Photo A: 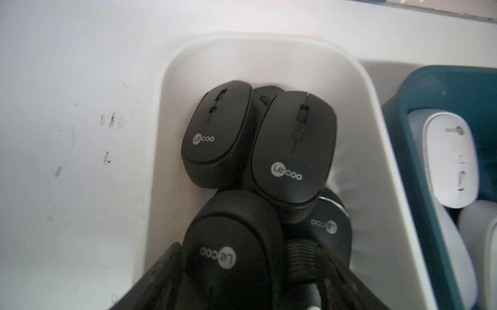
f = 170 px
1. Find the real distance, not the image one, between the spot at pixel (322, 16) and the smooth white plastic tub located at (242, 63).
7.0 inches
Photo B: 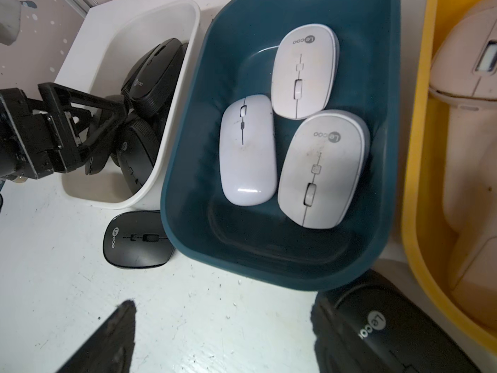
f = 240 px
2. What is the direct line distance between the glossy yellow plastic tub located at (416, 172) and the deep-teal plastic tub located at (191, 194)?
6.6 inches
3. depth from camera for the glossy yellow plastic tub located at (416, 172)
5.4 inches
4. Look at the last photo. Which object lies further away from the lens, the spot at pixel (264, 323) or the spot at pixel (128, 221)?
the spot at pixel (128, 221)
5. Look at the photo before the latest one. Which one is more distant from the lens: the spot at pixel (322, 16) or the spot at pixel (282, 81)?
the spot at pixel (322, 16)
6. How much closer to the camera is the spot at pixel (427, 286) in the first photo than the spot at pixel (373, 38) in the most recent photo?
4.9 inches
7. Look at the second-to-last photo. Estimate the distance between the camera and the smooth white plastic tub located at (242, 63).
6.3 inches
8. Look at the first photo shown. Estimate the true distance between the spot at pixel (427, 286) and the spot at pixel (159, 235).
6.1 inches
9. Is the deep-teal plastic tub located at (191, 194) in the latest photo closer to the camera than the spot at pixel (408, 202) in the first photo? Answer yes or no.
no
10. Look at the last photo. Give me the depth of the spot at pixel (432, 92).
7.0 inches
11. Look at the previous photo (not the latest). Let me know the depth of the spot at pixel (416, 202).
4.6 inches
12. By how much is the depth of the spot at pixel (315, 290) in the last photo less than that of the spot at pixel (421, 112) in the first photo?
1.8 inches
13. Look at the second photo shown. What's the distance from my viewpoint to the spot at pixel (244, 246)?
8.8 inches
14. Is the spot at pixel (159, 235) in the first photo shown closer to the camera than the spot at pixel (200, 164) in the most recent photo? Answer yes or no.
yes
